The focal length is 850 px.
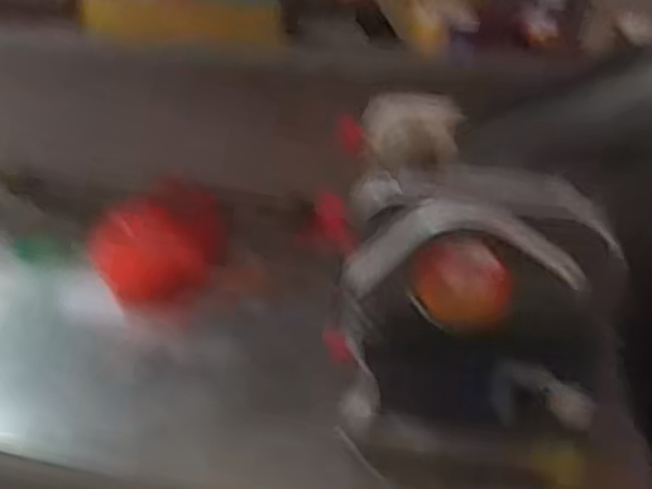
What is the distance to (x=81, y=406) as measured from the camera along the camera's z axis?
123.6 centimetres

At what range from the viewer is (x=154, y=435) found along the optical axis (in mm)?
1234

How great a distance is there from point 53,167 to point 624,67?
3.626 feet

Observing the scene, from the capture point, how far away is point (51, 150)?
5.681 ft

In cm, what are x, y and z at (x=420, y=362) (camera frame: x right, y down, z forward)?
(10.3, 13.7, 104.9)

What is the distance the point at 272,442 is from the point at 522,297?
1.412 ft

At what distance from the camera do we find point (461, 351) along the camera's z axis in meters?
1.029

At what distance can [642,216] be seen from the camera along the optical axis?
1.322m

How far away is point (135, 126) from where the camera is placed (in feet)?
5.301

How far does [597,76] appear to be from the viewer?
1282 millimetres

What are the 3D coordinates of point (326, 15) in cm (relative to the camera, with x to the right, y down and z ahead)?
(-0.6, -37.6, 140.5)

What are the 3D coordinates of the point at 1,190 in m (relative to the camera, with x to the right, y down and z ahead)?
(-0.732, -0.122, 1.828)

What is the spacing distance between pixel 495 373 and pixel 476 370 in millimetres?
21

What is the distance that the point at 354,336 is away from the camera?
38.91 inches

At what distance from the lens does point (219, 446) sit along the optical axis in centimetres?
122.6
